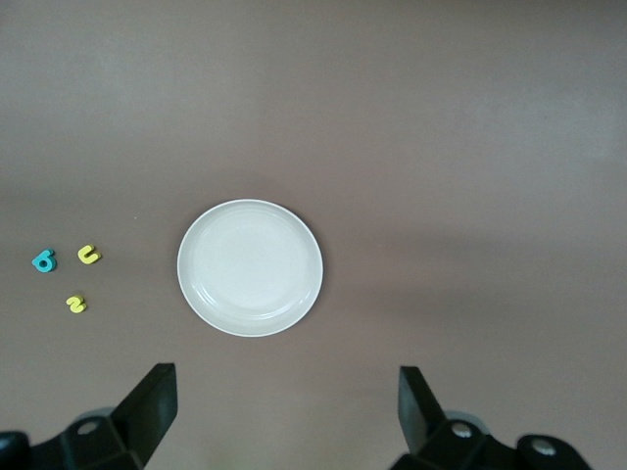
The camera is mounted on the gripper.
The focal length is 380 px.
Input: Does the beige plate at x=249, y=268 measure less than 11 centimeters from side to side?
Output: nope
